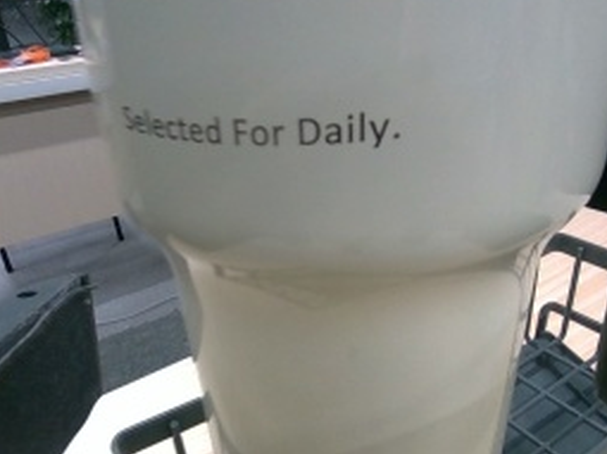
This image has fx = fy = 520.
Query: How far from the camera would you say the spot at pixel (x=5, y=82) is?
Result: ~117.9 cm
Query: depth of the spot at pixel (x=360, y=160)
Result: ~6.5 cm
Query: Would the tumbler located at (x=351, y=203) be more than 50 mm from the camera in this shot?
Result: Yes
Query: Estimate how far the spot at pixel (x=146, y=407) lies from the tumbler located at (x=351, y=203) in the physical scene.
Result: ~29.6 cm
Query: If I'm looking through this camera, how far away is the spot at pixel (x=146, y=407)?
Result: ~31.9 cm
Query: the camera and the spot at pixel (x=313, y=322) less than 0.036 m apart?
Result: No
